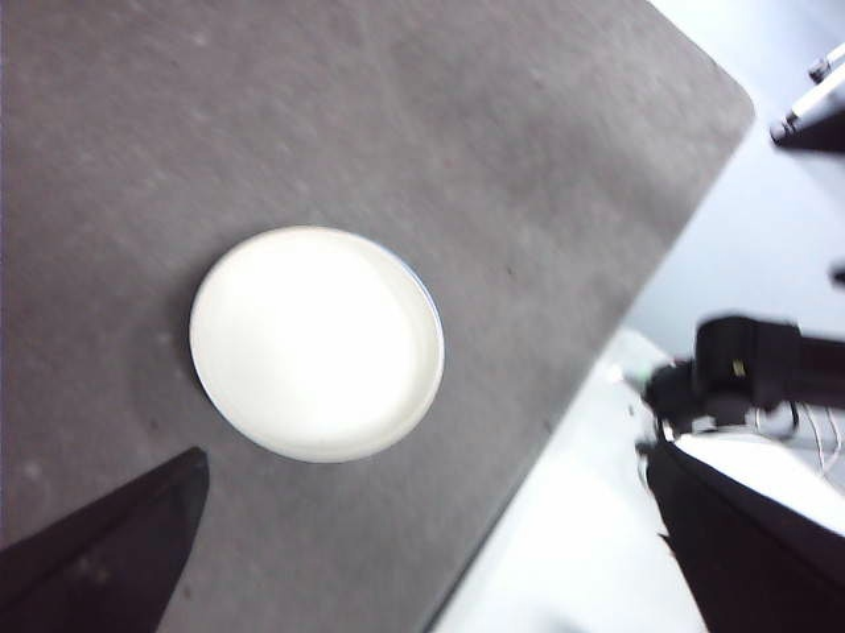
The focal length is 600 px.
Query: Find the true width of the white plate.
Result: 7.9 inches
